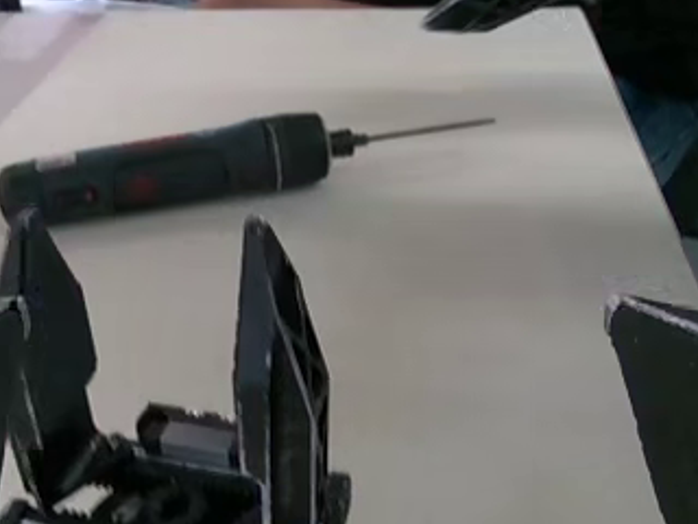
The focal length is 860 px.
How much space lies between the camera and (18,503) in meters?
0.192

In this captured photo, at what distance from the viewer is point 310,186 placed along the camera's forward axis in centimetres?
45.4

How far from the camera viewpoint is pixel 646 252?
15.43 inches

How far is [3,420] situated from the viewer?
88mm

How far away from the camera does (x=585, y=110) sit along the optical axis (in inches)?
20.55

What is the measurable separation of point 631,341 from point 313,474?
0.098m

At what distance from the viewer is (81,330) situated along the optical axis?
19.0 centimetres

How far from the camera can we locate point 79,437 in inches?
7.74

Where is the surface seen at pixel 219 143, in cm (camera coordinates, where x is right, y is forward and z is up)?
(-6.8, 42.8, 6.1)

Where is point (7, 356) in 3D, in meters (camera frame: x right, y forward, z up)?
(-0.038, 0.090, -0.011)

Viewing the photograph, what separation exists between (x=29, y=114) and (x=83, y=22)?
20.1 centimetres

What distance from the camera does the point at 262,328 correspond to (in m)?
0.163

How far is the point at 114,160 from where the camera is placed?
41.7 cm

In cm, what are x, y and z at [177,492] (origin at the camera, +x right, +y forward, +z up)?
(-4.2, 20.1, -5.6)
